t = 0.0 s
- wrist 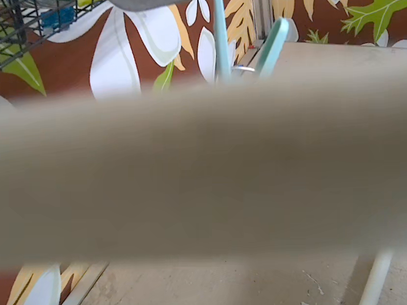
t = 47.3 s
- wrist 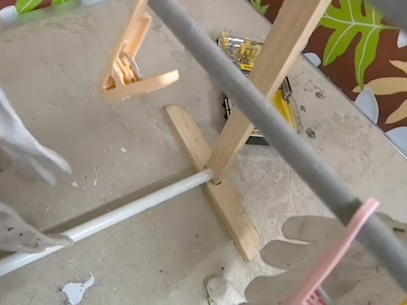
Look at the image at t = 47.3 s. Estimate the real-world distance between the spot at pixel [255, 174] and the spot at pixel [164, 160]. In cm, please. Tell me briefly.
Around 13.0 centimeters.
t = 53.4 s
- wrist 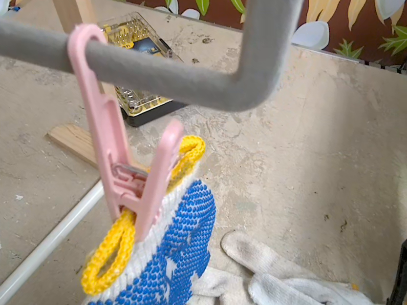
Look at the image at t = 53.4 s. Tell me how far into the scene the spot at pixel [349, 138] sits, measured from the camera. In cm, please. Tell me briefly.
Maybe 46.1 centimeters.
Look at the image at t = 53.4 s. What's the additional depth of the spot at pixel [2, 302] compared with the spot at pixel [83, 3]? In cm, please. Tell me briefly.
Depth difference is 6.9 centimeters.
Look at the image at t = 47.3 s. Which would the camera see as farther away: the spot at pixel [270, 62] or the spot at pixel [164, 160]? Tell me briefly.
It would be the spot at pixel [164, 160].
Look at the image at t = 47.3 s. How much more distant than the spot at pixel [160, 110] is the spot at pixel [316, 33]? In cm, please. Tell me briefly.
The spot at pixel [316, 33] sits 21.4 centimeters further back.
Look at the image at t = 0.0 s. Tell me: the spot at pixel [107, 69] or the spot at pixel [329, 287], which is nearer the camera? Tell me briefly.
Looks like the spot at pixel [329, 287].
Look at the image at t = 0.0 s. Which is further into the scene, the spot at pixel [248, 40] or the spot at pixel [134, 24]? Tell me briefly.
That would be the spot at pixel [248, 40].
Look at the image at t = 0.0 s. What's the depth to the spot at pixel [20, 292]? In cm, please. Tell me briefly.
I'd estimate 36.1 centimeters.
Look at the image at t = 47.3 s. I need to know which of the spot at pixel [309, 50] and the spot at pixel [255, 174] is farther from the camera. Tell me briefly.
It would be the spot at pixel [309, 50].
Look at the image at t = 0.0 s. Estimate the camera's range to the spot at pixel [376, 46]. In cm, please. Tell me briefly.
67.2 centimeters from the camera.
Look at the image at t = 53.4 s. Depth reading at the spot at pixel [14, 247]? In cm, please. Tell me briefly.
Roughly 34.7 centimeters.
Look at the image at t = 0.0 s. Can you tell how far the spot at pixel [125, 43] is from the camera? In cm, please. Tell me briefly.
The depth is 42.9 centimeters.
